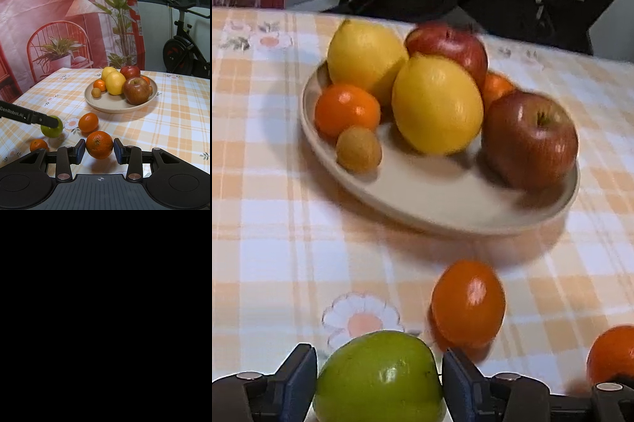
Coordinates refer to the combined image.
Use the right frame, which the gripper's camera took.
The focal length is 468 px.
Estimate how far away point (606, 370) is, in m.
0.183
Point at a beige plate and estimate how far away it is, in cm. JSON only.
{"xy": [449, 204], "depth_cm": 28.3}
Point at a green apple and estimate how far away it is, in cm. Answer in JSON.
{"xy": [380, 389], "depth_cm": 14.1}
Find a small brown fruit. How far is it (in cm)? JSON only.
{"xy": [360, 149], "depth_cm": 26.6}
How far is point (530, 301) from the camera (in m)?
0.256
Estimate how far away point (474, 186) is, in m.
0.298
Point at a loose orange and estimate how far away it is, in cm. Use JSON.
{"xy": [468, 304], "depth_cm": 21.1}
